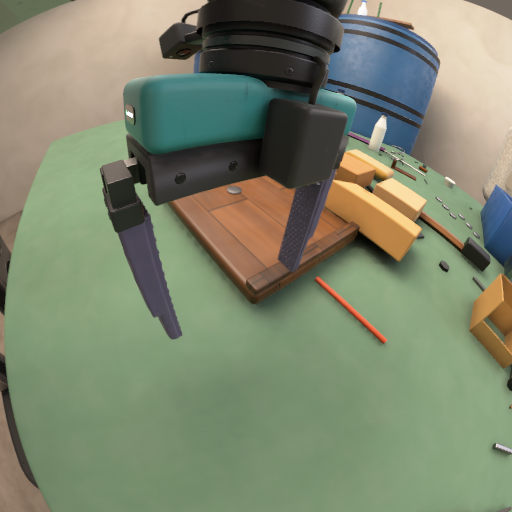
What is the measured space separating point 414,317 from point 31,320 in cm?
55.3

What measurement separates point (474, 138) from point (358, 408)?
102.17 inches

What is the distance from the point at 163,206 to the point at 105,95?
7.098 feet

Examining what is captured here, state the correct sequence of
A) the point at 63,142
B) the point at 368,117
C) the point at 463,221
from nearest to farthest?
the point at 463,221
the point at 63,142
the point at 368,117

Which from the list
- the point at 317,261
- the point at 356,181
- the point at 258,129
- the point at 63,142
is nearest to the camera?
the point at 258,129

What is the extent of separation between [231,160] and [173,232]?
0.285 meters

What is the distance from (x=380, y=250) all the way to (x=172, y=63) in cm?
255.1

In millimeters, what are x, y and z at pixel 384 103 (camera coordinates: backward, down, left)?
(-1072, -990, -835)

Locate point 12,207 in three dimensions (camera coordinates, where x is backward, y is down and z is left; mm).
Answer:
(-1315, -499, 2504)

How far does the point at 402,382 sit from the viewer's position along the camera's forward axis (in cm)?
20.7

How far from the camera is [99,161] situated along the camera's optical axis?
53.6 cm

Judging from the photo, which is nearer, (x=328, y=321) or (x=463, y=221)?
(x=328, y=321)

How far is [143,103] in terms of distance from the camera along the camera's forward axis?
0.174 ft

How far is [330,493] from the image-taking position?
0.120 metres

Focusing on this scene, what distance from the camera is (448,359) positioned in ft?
0.742

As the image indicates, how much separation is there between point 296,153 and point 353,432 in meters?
0.251

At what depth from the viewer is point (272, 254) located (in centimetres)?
30.1

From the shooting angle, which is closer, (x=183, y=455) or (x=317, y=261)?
(x=183, y=455)

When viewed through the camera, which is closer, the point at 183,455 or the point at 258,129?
the point at 258,129

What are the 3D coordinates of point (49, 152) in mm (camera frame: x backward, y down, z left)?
(-629, -458, 914)

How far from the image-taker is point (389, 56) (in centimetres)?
83.9

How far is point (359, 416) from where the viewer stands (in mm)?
180

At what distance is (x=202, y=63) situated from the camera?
7.3 centimetres
